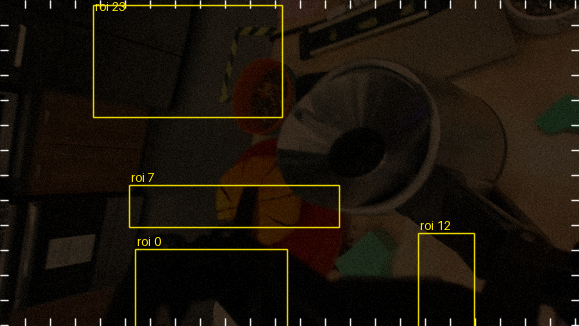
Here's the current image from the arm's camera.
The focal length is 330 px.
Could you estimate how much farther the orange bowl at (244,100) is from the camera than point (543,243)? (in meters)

About 0.44 m further away.

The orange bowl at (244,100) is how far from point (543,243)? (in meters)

Around 0.49 m.

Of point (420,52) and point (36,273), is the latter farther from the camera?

Yep.

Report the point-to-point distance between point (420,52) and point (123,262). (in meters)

2.71 m

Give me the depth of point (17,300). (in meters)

The camera is 2.09 m from point (17,300).

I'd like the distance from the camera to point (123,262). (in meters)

Estimated at 2.54 m.

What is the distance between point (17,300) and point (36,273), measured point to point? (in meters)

About 0.19 m apart.

